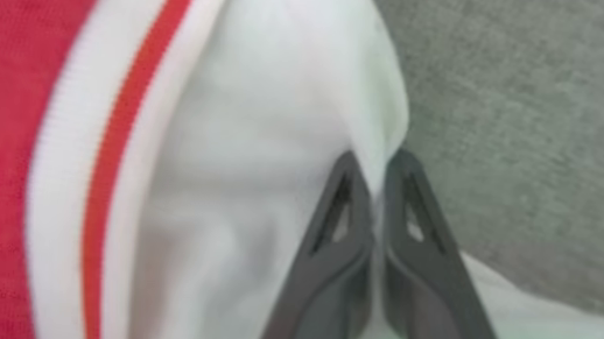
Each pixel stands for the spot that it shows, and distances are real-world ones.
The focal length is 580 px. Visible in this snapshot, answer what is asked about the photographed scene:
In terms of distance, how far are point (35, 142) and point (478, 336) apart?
71mm

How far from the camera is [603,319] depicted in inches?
3.86

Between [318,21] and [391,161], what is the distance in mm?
26

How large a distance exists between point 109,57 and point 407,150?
0.164ft

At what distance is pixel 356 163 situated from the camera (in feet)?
0.308

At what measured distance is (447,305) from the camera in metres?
0.070

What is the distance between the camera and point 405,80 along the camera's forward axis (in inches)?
3.74

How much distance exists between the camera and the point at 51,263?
0.096 m

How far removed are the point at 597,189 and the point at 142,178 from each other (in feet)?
0.261

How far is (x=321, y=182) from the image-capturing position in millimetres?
97

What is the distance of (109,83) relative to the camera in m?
0.090

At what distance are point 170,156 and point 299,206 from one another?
2.3 cm

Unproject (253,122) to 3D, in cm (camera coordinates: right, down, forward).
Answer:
(-0.8, -0.8, 9.4)

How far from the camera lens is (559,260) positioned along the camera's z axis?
10.2 cm

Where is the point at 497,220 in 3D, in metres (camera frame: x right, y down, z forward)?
(0.035, 0.009, 0.100)

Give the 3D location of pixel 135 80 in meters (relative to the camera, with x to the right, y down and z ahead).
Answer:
(-0.025, -0.014, 0.090)

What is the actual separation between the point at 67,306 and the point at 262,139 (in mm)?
42

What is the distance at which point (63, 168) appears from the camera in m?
0.093
